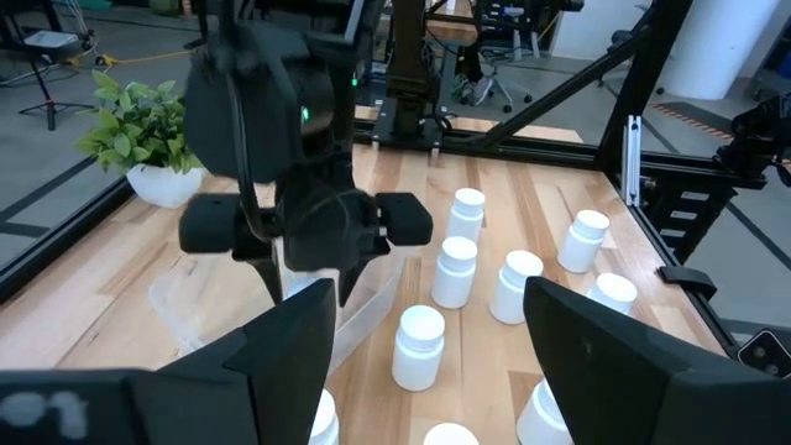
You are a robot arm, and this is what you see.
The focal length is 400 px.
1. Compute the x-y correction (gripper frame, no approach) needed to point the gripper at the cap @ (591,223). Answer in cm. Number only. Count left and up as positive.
-21.1, -9.7
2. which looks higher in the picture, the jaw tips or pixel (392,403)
The jaw tips.
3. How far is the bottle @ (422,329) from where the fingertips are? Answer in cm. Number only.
21.3
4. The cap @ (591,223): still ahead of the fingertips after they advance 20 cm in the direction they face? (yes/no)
Yes.
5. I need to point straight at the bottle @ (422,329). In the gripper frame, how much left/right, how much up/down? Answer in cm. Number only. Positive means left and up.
-0.8, -12.7
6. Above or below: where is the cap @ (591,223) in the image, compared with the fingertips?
Above.
